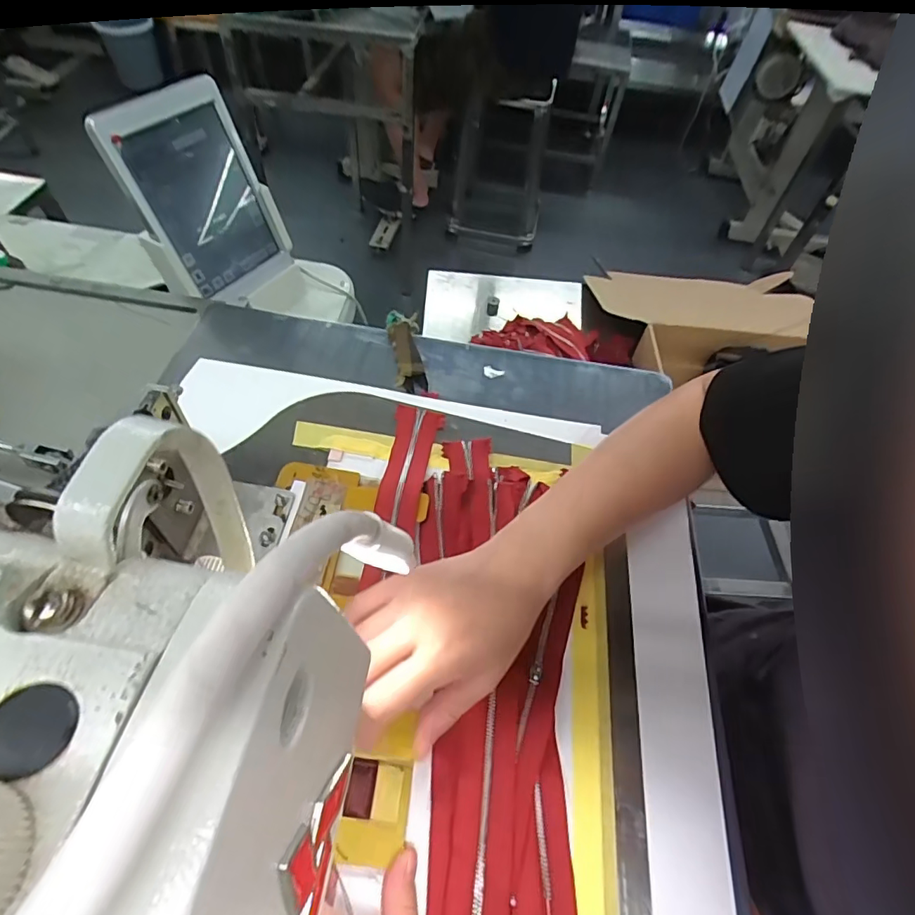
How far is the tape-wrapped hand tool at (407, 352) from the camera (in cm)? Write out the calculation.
Edge pixels: (398, 312), (413, 394)
Physical size across the line of sight: about 8.0 cm
Size in the image = sqrt((413 - 398)^2 + (394 - 312)^2) = 83 px
Focal length: about 520 px
Distance from the camera = focal length * physical size / size in the image = 520 * 8.0 / 83 = 50.1 cm
